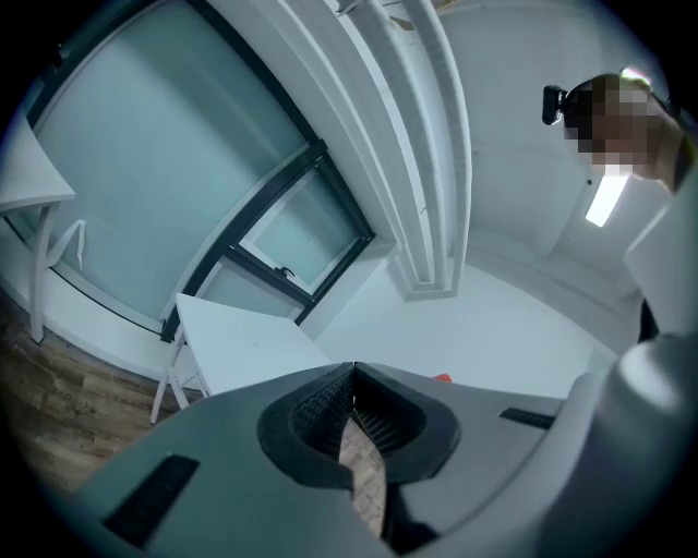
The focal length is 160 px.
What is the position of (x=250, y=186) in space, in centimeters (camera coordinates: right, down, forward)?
(-59.1, -54.7, 80.7)

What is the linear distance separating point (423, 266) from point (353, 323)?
3.373 feet

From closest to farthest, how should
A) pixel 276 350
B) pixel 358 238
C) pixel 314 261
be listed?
pixel 276 350
pixel 314 261
pixel 358 238

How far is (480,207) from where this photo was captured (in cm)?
177.0

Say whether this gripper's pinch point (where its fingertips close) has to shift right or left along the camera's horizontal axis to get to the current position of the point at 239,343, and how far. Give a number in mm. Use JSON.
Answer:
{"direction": "left", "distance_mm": 401}

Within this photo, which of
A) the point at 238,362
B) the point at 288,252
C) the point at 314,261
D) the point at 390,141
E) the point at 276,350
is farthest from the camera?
the point at 314,261

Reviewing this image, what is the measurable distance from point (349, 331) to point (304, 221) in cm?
102.7

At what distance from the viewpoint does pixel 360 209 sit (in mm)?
1299

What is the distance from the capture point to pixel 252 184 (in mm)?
808

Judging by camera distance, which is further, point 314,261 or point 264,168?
point 314,261

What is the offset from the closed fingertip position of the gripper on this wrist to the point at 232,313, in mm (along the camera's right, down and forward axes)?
(-524, 95, 515)

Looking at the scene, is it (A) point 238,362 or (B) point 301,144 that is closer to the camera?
(A) point 238,362

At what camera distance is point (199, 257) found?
771 mm

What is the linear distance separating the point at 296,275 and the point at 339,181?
0.781 metres

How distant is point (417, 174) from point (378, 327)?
5.108ft

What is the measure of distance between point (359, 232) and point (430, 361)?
150.4 cm

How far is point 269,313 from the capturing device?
127.3cm

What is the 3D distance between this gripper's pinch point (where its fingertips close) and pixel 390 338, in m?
1.931

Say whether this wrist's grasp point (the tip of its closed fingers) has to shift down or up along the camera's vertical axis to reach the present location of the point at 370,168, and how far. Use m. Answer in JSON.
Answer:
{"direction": "up", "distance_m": 0.729}

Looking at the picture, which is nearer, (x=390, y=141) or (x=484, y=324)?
(x=390, y=141)

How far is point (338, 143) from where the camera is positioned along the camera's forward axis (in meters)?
0.802

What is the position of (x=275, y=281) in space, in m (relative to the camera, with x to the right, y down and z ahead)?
(-0.541, 0.016, 1.122)

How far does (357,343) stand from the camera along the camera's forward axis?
66.17 inches

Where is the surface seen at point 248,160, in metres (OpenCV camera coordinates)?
(-0.584, -0.679, 0.727)

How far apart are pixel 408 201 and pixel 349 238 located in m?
0.585

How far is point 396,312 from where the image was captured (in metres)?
1.995

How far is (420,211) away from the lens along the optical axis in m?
1.187
